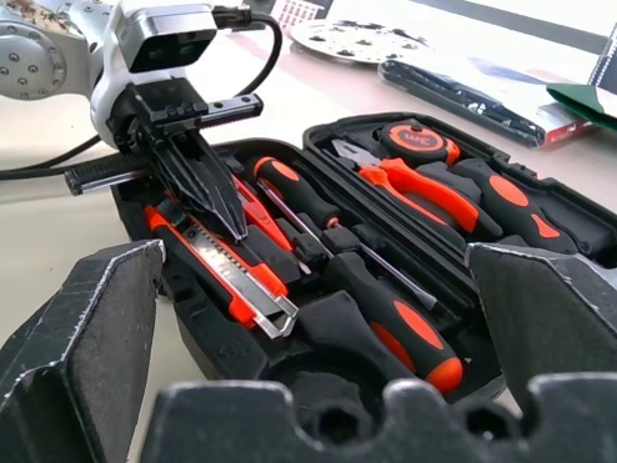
Q: Work out how far the point at <20, 20> is from the camera's viewpoint. Tell me briefly.
A: The depth is 11.0 in.
Q: Find the distance between the point at <214, 21> and the camera. Tell me briefly.
A: 10.2 in.
Q: Quick sanity check: the point at <351, 286> more than 17 in out from the camera? Write 1 for yes and 0 for no.
A: 0
Q: Estimate the camera's range to the point at <421, 272>. Tell me briefly.
A: I'd say 10.9 in.
Q: How far does the camera sit from the point at <341, 321>? Tell me briefly.
A: It's roughly 9.3 in from the lens.
